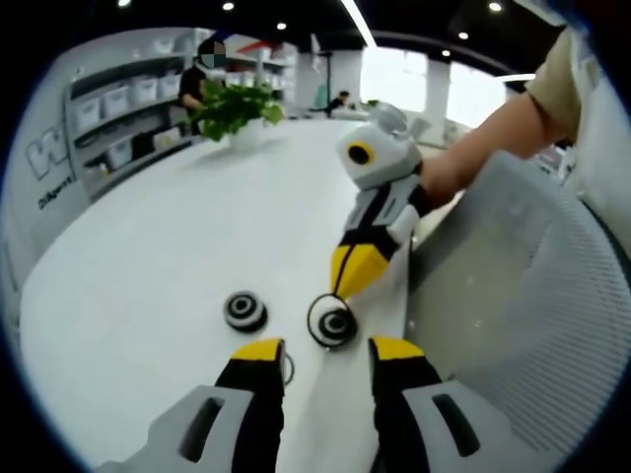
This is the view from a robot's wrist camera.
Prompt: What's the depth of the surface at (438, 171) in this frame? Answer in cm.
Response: The depth is 20.0 centimetres.

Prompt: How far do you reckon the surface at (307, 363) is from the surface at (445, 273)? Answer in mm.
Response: Close to 188 millimetres.

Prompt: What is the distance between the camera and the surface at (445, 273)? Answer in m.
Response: It's about 0.225 metres away.

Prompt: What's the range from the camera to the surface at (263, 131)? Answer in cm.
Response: It's 112.7 centimetres away.

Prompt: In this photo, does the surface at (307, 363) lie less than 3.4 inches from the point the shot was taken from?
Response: No.

